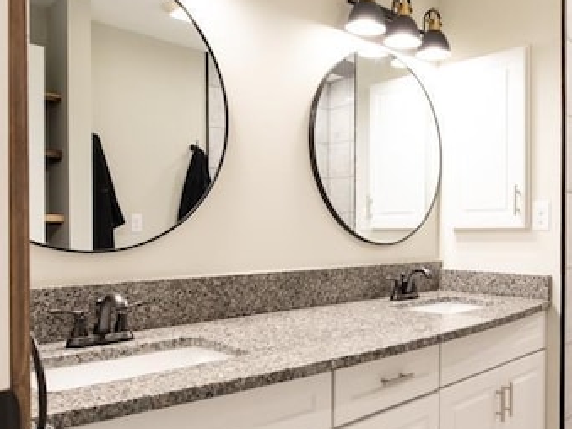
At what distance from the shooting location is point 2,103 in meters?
0.58

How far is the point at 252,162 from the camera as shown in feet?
6.49

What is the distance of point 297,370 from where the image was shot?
3.82 ft

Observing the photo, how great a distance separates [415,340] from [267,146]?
93 cm

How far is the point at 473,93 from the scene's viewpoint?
2.52 metres

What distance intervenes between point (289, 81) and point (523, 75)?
1042 mm

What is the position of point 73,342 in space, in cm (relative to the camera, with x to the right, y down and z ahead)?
(-53, 33, 143)

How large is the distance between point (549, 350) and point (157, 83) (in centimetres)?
183

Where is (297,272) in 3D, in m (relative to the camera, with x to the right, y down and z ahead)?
(0.05, 0.22, 2.04)

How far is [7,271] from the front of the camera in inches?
22.6

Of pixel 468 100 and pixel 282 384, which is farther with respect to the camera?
pixel 468 100

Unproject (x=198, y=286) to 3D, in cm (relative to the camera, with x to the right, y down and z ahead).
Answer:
(-27, 23, 176)

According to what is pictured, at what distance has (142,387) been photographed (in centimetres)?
101

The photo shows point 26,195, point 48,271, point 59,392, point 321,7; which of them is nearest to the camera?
point 26,195

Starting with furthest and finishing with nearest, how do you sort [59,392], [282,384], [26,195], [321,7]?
1. [321,7]
2. [282,384]
3. [59,392]
4. [26,195]

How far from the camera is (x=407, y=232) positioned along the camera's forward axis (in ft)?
8.17

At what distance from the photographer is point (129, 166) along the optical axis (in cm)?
170

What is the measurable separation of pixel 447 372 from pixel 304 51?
51.8 inches

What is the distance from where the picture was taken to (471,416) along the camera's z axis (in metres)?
1.71

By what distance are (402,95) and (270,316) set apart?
1.26m

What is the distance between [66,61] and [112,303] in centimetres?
66

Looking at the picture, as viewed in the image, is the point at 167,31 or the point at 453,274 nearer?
the point at 167,31

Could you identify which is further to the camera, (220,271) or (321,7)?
(321,7)
